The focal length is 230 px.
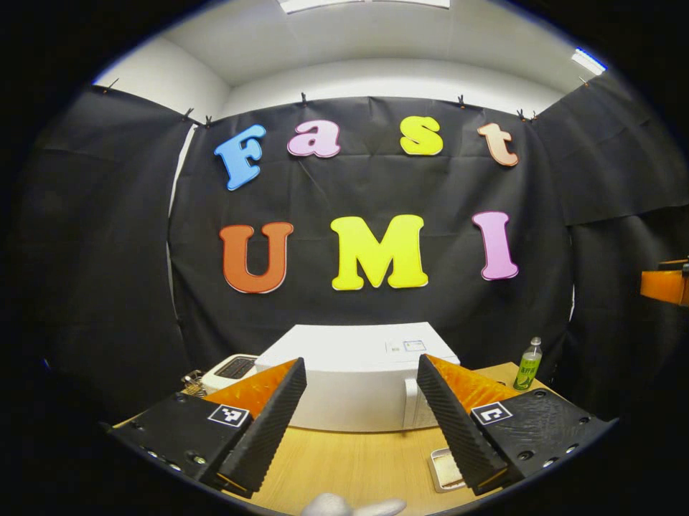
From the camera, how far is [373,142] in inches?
31.71

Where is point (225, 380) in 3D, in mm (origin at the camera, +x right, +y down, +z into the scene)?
(-269, 298, 384)

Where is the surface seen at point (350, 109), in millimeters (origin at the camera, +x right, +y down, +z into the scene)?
(8, -753, 820)

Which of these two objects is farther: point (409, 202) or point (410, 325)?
point (409, 202)

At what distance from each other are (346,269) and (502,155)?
882 mm

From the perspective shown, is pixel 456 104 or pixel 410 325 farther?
pixel 456 104

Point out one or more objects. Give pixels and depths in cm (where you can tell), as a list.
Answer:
- table [352, 466]
- closed white microwave [352, 380]: 33.6 cm

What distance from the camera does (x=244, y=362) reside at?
48.4cm

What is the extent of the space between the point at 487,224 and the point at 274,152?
0.891 m

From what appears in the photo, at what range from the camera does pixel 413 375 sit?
0.328m

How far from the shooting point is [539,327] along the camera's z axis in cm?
61.2

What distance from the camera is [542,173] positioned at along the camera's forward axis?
663mm

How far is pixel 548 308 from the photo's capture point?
60.4 cm

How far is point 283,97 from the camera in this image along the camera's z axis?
845 millimetres

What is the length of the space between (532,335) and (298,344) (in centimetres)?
85.2

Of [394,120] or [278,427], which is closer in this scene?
[278,427]

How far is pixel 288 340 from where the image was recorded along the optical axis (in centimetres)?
47.9

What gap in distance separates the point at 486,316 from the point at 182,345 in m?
1.218
